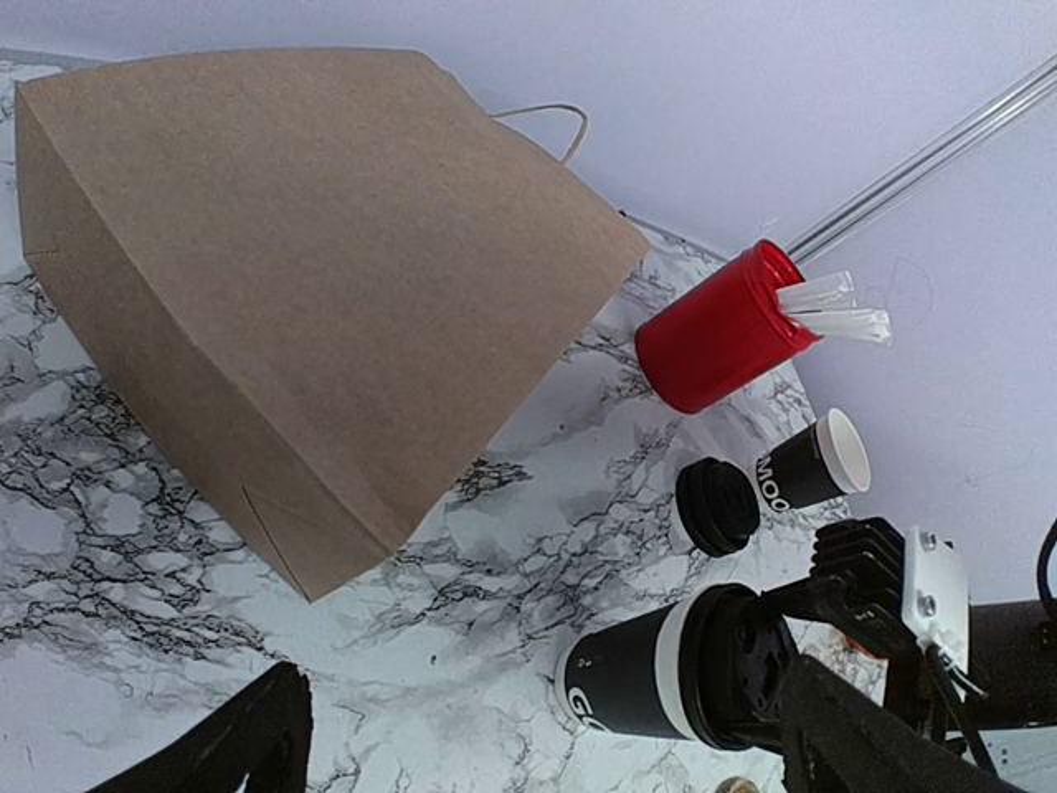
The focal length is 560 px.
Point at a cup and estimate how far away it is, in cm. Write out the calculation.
Position in the image: (724, 334)
Endpoints: (698, 287), (755, 376)
Span in pixels = √((755 − 698)² + (376 − 287)²) = 106 px
Real span ≈ 9.4 cm
Distance from the camera = focal length × real span / span in pixels = 560 × 9.4 / 106 = 49.7 cm
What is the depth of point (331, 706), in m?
0.234
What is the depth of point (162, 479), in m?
0.232
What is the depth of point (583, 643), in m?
0.314
